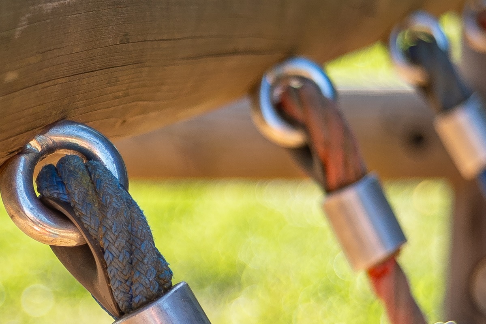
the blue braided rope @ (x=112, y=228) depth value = 40 centimeters
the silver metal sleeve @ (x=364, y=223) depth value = 54 centimeters
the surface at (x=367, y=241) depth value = 53 centimeters
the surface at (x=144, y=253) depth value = 41 centimeters
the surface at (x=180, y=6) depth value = 44 centimeters
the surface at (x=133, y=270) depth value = 40 centimeters
